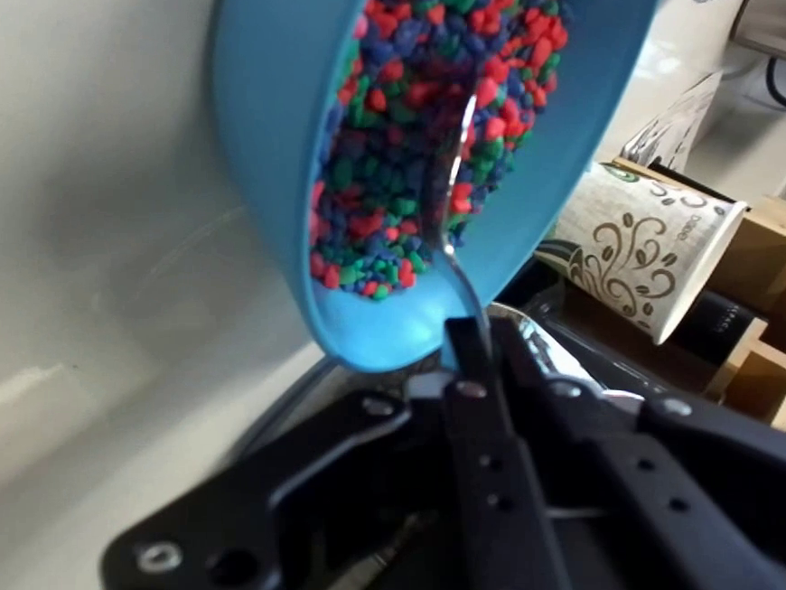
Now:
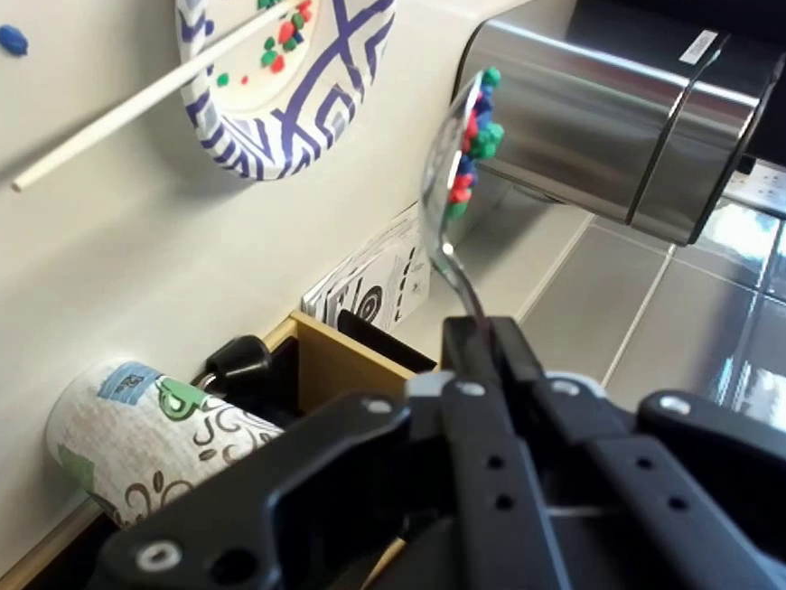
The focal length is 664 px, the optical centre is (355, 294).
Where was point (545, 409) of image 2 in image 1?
on the gripper
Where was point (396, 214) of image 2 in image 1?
[683, 92]
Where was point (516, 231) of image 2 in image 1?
[755, 134]
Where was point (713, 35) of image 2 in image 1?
out of view
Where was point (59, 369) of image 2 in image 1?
hidden
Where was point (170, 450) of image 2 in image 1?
[635, 201]
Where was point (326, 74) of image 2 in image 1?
out of view
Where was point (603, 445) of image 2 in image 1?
on the gripper
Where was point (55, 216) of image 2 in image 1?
hidden
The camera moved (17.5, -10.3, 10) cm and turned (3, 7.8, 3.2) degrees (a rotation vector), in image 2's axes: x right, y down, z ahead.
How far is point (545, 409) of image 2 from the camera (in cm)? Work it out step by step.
Same point in image 1: it moves with the camera, so can't triangulate
Depth ≈ 12.1 cm
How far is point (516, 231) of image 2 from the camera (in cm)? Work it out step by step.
Same point in image 1: (755, 134)
Lens distortion: small
Without the rotation = (755, 134) rotated by (-3, -7.8, -3.2) degrees = (629, 162)
Disparity in x = 629 - 516 = 113 px
Pixels from centre = 629 - 355 = 274 px
Depth = (focal length · move right - pixels from centre · move ahead) / disparity = (664 · 17.5 - 274 · 10) / 113 = (11620 - 2740) / 113 = 8880 / 113 = 78.6 cm
